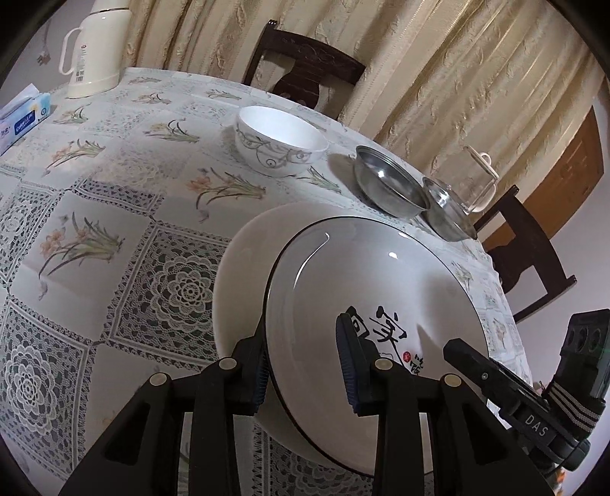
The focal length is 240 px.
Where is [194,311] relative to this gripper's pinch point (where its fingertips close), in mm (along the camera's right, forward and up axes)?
(-71, 6, 1)

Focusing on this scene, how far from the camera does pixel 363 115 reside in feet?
2.10

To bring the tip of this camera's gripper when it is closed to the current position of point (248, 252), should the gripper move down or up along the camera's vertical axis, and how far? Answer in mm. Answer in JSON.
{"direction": "up", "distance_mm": 38}

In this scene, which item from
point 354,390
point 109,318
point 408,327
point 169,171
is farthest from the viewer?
point 169,171

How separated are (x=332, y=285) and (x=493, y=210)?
810mm

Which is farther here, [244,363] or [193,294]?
[193,294]

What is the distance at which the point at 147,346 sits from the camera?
10.9 cm

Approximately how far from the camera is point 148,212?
16.0 centimetres

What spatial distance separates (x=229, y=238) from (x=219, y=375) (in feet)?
0.43

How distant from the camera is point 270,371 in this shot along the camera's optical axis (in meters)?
0.09

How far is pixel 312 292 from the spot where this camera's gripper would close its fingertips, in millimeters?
19

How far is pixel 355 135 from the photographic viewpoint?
1.722 feet

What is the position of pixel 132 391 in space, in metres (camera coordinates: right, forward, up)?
(-0.096, 0.088, -0.074)

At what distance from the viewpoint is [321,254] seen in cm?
15.1

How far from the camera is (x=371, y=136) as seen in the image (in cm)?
70.1

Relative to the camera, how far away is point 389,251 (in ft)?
0.60

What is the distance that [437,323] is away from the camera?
0.17 metres

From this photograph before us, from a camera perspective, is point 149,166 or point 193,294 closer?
point 193,294

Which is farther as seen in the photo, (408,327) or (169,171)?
(169,171)

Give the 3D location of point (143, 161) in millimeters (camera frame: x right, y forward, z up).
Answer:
(-169, 188, 101)

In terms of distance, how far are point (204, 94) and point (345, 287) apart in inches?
17.82

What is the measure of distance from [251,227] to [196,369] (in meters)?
0.10

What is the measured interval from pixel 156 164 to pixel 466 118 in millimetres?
995

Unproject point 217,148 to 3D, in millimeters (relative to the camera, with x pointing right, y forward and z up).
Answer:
(-108, 252, 135)

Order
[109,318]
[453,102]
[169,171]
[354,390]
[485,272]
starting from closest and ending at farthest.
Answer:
[354,390], [109,318], [169,171], [485,272], [453,102]

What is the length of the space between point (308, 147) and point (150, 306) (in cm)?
25.9

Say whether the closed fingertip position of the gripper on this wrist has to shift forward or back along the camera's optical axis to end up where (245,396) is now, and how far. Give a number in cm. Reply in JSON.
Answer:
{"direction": "back", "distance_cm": 6.4}
